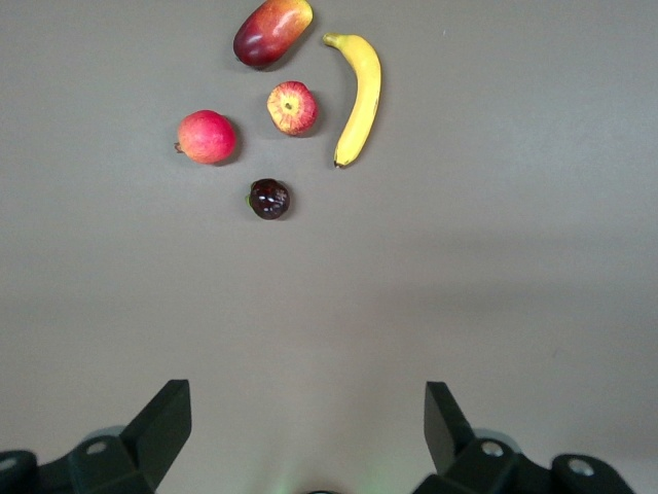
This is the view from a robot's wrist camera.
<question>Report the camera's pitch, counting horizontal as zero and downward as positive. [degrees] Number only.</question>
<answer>81</answer>
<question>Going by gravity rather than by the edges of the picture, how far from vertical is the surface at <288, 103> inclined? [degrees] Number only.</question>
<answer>87</answer>
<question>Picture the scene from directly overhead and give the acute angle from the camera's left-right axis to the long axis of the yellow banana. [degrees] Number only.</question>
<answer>85</answer>
